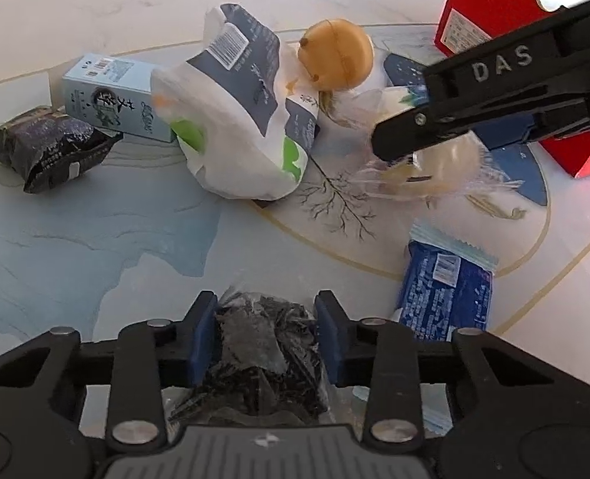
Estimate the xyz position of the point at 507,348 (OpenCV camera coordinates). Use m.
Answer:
(0.047, 0.025, 0.088)

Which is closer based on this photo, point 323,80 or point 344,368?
point 344,368

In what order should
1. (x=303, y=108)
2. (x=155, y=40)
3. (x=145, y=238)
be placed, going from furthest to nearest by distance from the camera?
(x=155, y=40), (x=303, y=108), (x=145, y=238)

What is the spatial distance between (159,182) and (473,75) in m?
0.155

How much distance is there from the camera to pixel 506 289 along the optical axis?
0.698 ft

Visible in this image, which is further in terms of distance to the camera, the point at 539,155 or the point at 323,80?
the point at 539,155

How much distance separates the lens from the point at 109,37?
0.297 meters

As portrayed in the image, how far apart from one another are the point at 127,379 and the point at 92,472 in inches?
1.02

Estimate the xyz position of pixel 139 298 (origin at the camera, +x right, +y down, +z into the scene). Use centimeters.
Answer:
(-6.3, 2.5, 17.1)

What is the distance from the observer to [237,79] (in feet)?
0.572

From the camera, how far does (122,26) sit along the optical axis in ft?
1.027

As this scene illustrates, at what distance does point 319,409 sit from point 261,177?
100mm

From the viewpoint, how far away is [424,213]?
0.776 feet

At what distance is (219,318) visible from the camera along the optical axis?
133 millimetres

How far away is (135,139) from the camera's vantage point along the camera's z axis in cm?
22.8

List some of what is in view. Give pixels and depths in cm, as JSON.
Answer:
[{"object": "blue packet", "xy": [447, 286], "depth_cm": 18.7}, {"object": "white tissue pack", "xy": [234, 115], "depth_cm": 16.9}]

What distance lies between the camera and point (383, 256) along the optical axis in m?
0.211

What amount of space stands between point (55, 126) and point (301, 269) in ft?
0.435
